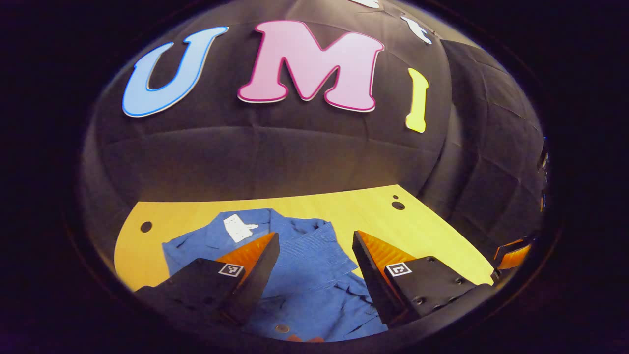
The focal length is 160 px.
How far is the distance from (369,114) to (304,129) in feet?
0.63

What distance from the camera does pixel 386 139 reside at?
453 millimetres

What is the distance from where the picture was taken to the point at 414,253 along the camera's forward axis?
0.30 metres

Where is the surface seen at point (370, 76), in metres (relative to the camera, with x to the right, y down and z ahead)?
(0.144, -0.307, 0.304)

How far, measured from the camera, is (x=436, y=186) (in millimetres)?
661

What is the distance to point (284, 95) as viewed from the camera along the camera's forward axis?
29.4 cm

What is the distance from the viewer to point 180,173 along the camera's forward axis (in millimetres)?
316

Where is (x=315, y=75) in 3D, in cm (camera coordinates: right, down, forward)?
(0.2, -26.2, 27.4)

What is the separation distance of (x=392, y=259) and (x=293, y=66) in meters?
0.39

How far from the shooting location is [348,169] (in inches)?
18.81

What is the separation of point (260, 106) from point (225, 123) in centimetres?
9.0

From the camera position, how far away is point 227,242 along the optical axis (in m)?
0.32

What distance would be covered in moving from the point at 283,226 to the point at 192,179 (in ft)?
0.97

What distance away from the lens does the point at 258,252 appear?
100 millimetres

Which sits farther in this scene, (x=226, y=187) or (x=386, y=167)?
(x=386, y=167)

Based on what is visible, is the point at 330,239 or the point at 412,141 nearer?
the point at 330,239

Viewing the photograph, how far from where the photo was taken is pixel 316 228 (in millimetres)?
392

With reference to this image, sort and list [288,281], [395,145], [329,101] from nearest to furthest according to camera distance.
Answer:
[288,281] → [329,101] → [395,145]

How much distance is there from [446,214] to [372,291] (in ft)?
2.88

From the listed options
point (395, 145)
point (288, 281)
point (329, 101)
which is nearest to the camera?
point (288, 281)

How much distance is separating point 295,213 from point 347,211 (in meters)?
0.15

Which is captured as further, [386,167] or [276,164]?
[386,167]

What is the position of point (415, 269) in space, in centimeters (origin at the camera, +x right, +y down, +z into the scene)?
(5.9, 5.8, 6.3)
